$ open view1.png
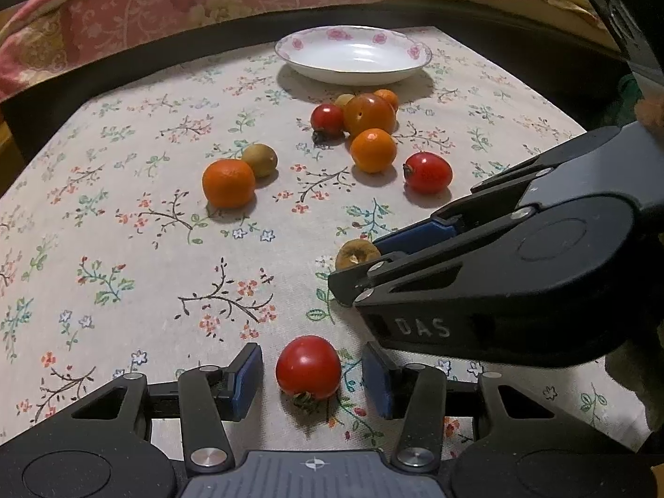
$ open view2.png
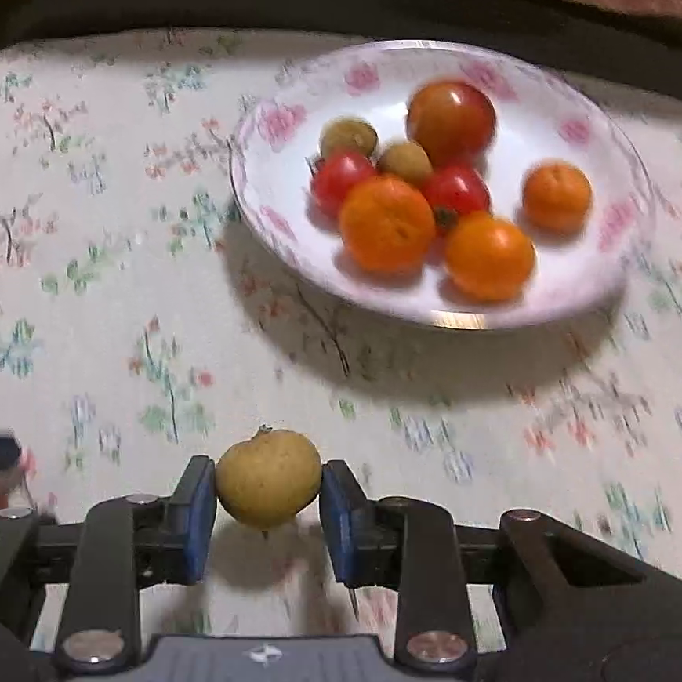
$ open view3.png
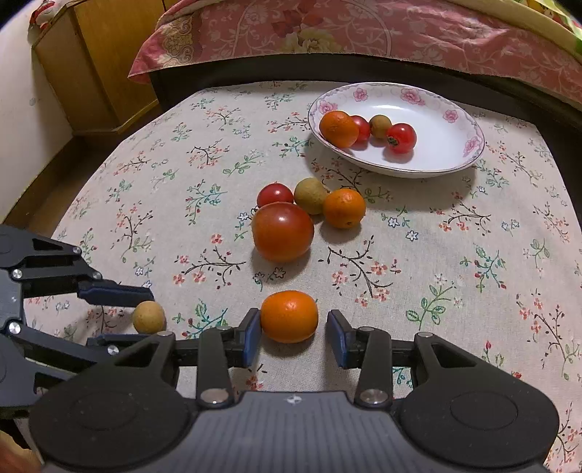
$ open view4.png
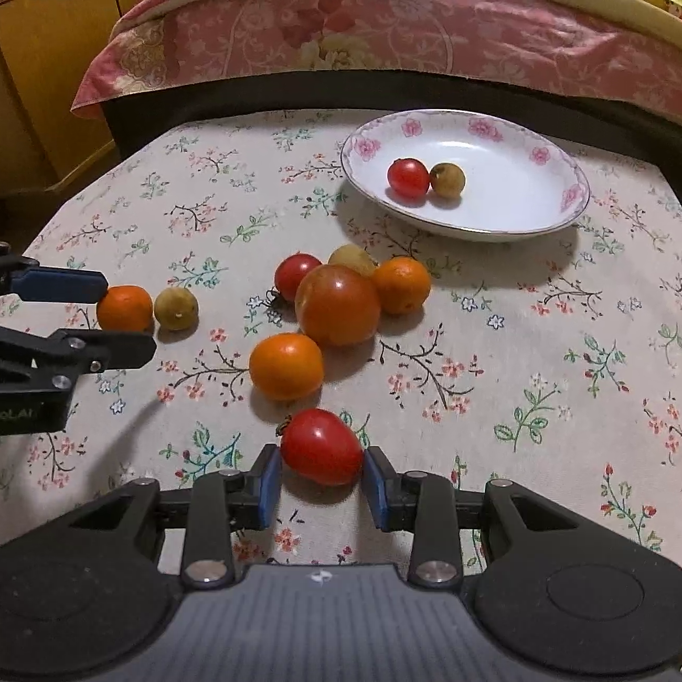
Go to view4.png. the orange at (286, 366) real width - 3.4 centimetres
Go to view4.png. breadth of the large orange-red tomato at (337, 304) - 4.0 centimetres
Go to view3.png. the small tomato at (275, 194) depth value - 20.0 centimetres
